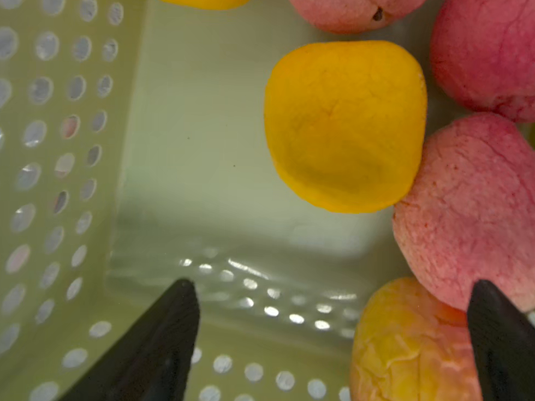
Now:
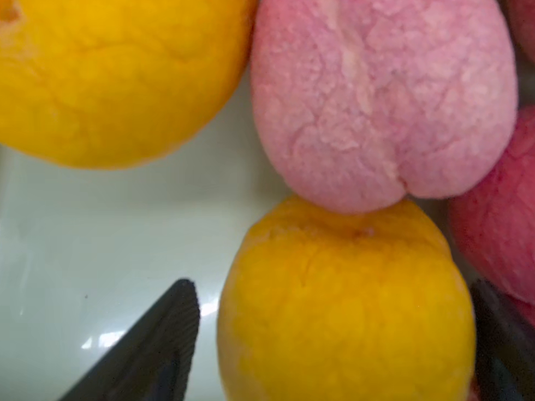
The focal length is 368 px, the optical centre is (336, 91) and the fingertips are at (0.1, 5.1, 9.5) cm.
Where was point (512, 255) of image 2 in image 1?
[456, 54]
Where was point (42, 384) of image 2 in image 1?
[166, 200]
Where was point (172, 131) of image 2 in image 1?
out of view
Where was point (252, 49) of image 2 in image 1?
out of view
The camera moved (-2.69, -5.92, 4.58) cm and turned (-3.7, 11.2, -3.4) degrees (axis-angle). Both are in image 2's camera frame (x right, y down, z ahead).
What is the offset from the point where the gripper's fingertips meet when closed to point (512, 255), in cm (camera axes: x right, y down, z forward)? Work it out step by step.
Match in image 1: (456, 54)
Lens distortion: small
Without the rotation = (456, 54) rotated by (3.7, -11.2, 3.4) degrees = (383, 37)
Disparity in y = 37 − 255 = -218 px
Pixels from centre = 37 − 91 = -54 px
Depth = (focal length × move down − pixels from centre × move ahead) ÷ disparity = (368 × (-5.92) − (-54) × 4.58) ÷ (-218) = (-2178.56 − (-247.32)) ÷ (-218) = -1931.24 ÷ (-218) = 8.9 cm
Right of the camera ≈ 4.3 cm
Down from the camera ≈ 3.7 cm
Offset = (right, down, depth) − fingertips = (4.3, 3.7, 8.9) − (0.1, 5.1, 9.5) = (4.2, -1.4, -0.6) cm
Between the fingers? maybe
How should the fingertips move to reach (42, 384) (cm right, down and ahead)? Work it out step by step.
Match in image 1: (166, 200)
Lens distortion: small
Without the rotation = (166, 200) rotated by (3.7, -11.2, 3.4) degrees = (66, 173)
Disparity in y = 173 − 384 = -211 px
Pixels from centre = 173 − 91 = 82 px
Depth = (focal length × move down − pixels from centre × move ahead) ÷ disparity = (368 × (-5.92) − 82 × 4.58) ÷ (-211) = (-2178.56 − 375.56) ÷ (-211) = -2554.12 ÷ (-211) = 12.1 cm
Right of the camera ≈ -9.6 cm
Down from the camera ≈ 9.0 cm
Offset = (right, down, depth) − fingertips = (-9.6, 9.0, 12.1) − (0.1, 5.1, 9.5) = (-9.7, 3.9, 2.6) cm
Between the fingers? no
